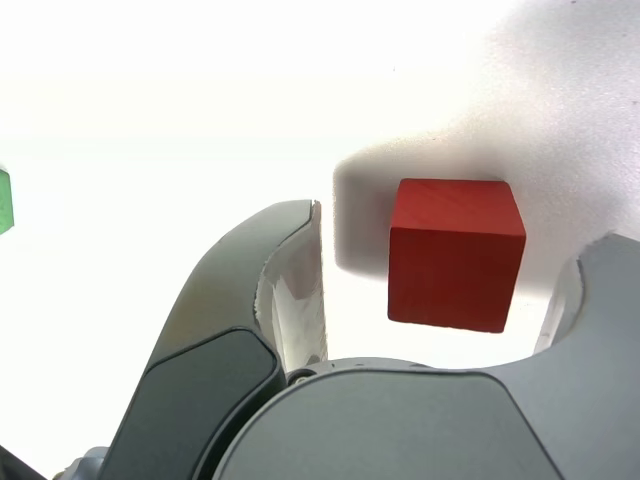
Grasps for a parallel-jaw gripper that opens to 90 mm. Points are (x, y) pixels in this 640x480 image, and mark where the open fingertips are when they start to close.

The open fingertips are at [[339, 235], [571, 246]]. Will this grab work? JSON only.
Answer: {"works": true}

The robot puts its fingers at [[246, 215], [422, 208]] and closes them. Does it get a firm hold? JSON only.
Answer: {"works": false, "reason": "finger_hits_object"}

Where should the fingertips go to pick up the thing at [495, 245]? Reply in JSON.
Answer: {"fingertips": [[367, 231], [536, 242]]}

